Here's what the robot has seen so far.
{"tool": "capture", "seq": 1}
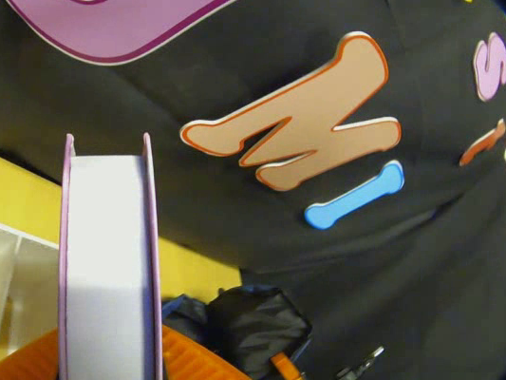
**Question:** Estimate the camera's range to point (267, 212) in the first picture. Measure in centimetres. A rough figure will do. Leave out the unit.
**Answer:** 71

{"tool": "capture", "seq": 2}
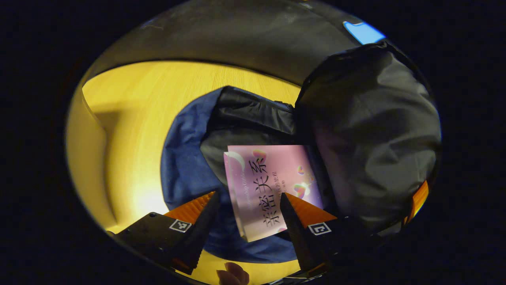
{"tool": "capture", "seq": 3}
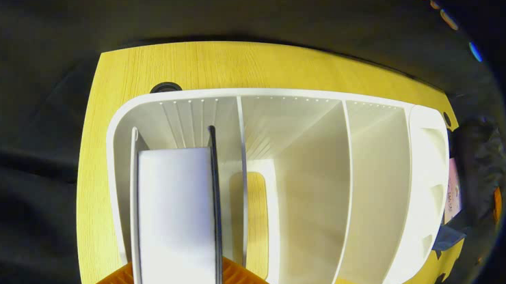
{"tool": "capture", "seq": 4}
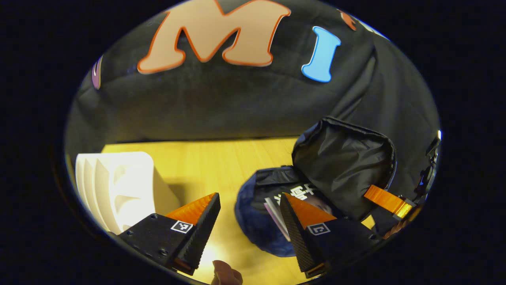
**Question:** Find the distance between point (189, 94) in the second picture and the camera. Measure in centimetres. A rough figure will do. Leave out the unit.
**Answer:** 22

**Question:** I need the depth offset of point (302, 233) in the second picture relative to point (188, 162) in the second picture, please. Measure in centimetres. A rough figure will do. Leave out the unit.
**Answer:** -9

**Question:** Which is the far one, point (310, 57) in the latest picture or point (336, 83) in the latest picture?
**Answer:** point (336, 83) in the latest picture

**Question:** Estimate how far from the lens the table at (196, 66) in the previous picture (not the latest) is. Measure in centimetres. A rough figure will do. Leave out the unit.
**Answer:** 34

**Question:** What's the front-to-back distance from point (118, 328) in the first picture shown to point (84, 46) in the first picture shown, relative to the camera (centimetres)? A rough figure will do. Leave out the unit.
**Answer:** 16

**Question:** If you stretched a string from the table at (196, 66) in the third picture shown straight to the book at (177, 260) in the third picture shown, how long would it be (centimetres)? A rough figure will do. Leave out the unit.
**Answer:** 33

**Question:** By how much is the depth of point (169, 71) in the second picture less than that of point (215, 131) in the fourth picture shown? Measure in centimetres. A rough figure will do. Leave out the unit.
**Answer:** 23

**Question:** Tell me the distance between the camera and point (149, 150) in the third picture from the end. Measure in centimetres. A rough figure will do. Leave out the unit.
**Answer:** 16

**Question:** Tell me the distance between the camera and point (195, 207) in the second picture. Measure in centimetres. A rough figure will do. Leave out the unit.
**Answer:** 10

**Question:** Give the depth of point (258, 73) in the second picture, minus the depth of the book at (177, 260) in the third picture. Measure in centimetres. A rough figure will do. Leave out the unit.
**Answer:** 25

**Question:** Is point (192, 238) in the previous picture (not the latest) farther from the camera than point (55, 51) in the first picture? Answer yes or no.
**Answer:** no

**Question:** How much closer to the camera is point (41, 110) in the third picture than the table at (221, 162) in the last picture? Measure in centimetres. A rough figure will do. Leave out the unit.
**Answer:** 20

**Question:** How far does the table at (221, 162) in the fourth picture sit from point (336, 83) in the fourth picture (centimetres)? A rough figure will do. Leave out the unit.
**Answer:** 63

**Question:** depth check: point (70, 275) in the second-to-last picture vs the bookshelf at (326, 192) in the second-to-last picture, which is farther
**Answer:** point (70, 275) in the second-to-last picture

